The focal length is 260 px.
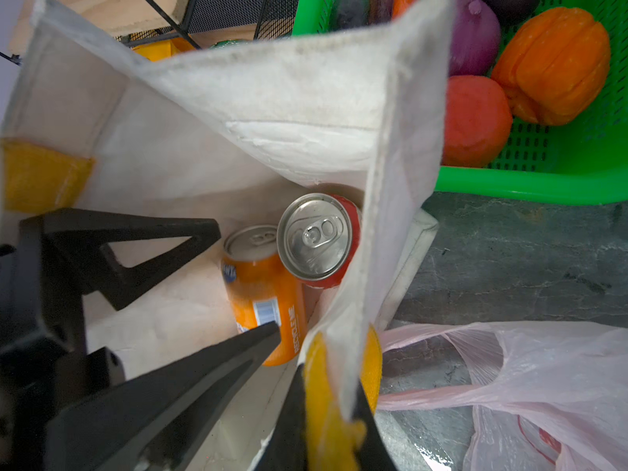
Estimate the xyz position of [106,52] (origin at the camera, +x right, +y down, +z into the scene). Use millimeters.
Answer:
(-76, -63, 97)

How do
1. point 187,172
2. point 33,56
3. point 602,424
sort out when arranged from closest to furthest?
point 33,56 < point 187,172 < point 602,424

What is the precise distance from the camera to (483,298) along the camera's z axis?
229mm

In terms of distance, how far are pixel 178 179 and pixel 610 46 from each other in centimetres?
31.0

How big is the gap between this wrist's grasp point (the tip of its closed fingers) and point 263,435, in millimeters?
245

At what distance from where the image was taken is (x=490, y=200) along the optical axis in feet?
0.774

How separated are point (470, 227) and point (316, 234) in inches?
6.21

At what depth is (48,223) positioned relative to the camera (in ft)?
0.378

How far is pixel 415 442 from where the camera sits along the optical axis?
23.7 centimetres

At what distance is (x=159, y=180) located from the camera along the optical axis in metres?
0.152

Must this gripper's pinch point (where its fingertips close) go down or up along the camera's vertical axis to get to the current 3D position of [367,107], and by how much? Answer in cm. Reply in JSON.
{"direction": "up", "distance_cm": 7.8}

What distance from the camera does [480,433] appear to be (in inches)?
8.58

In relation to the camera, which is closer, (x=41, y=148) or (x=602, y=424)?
(x=41, y=148)

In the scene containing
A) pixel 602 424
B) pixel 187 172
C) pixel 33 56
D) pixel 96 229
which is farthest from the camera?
pixel 602 424

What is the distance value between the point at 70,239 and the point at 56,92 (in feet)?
0.188

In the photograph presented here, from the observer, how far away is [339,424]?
0.063 m

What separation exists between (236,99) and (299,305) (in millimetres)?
170

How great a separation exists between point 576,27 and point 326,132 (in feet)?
0.690

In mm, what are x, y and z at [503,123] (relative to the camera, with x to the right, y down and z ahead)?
(141, -78, 189)

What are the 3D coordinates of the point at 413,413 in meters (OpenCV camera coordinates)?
(0.090, 0.150, 0.240)

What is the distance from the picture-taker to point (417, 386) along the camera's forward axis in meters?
0.242

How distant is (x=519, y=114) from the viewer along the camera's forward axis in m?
0.204

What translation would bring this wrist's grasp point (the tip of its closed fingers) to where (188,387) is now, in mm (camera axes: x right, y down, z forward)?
(-49, 6, 7)

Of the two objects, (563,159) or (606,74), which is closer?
(606,74)

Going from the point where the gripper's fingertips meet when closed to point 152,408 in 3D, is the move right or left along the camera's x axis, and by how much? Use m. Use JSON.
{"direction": "left", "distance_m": 0.058}

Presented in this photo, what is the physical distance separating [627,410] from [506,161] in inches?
7.44

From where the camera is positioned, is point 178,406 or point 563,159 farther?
point 563,159
